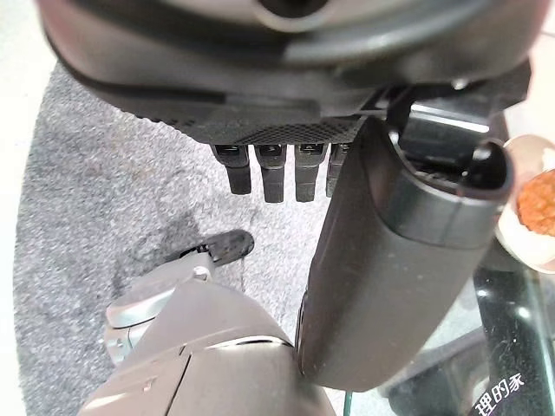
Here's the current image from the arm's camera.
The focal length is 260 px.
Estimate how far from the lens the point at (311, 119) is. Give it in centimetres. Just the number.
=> 6.1
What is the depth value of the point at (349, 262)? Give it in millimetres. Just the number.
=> 65
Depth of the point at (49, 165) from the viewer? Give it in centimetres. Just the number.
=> 50.8
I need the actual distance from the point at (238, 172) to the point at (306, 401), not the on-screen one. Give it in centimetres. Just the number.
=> 11.0
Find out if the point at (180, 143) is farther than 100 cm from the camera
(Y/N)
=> N
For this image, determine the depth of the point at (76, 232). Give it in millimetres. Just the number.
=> 506
